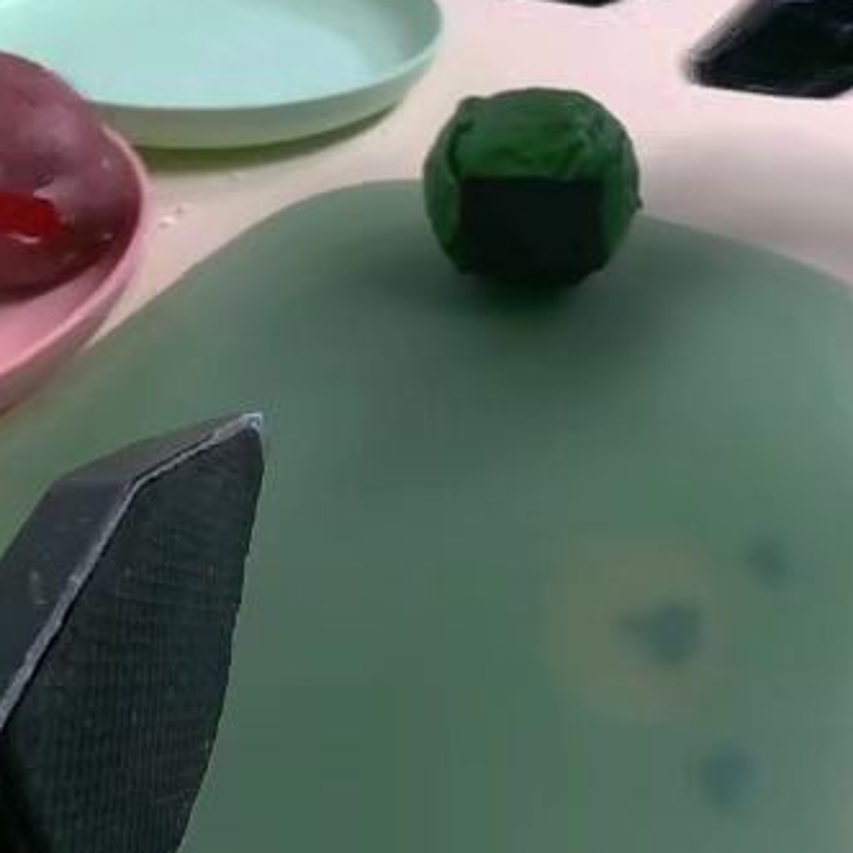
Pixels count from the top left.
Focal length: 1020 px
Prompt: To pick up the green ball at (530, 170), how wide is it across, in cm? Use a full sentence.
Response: A gripper closing on the green ball at (530, 170) needs an opening of about 5.7 cm.

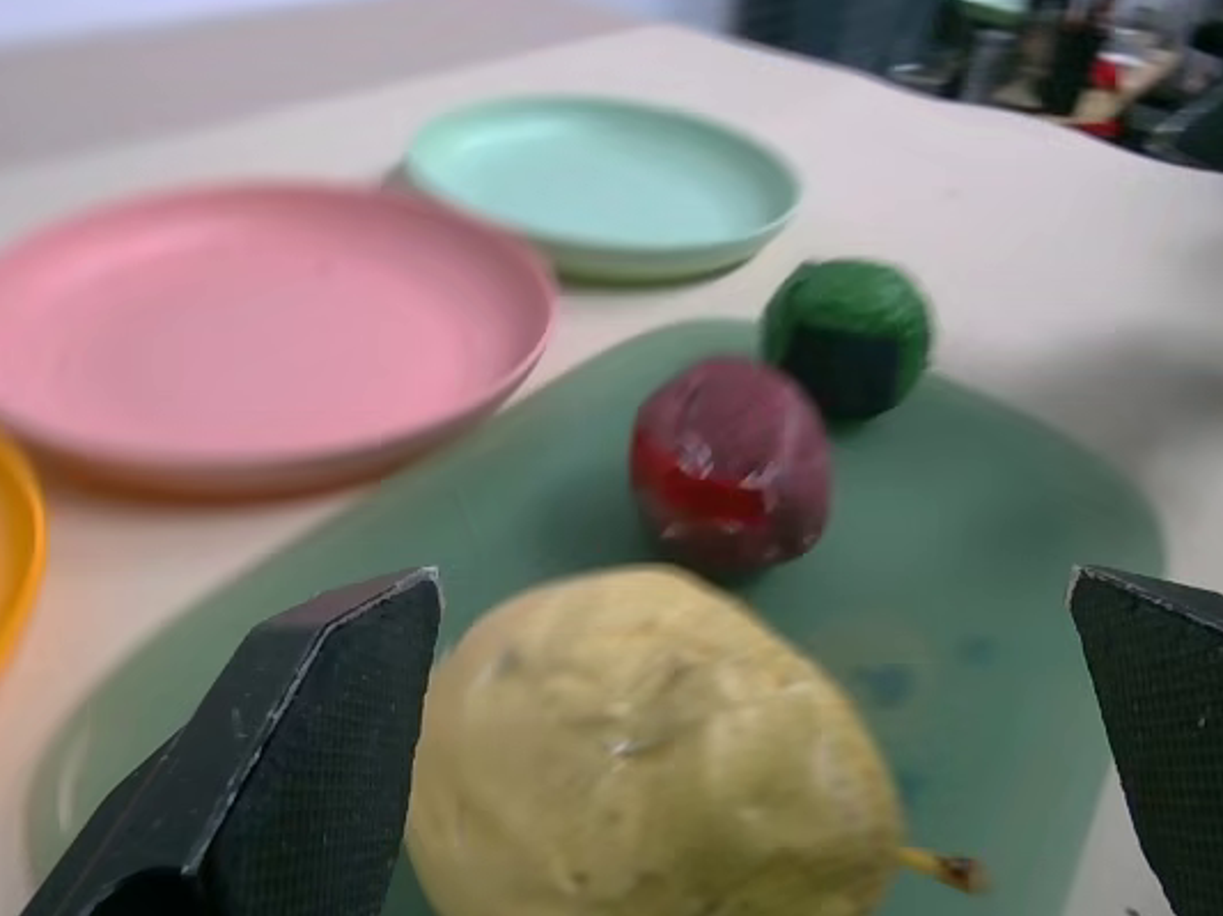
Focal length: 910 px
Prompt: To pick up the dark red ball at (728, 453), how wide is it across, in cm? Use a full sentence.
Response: A gripper closing on the dark red ball at (728, 453) needs an opening of about 5.1 cm.

